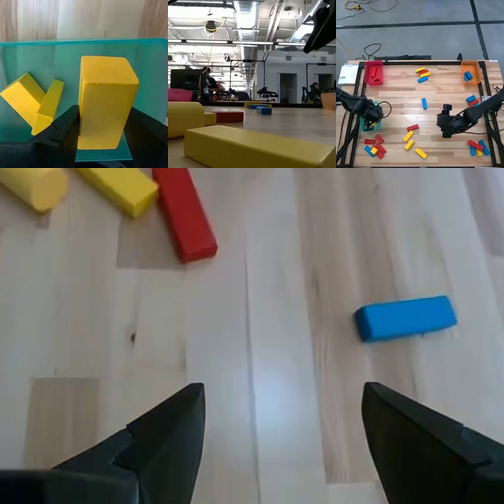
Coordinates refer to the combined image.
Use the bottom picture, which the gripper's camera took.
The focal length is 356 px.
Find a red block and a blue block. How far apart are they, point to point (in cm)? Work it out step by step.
Red block: pixel (184, 207), depth ≈ 24.3 cm
Blue block: pixel (405, 319), depth ≈ 25.7 cm
Offset across the image ≈ 17.5 cm
Depth offset = 25.7 − 24.3 = 1.4 cm
Straight-line distance = √(offset across the image² + depth offset²) = √(17.5² + 1.4²) = 17.6 cm
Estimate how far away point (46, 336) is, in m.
0.213
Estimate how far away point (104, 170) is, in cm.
23.7
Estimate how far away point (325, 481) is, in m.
0.225
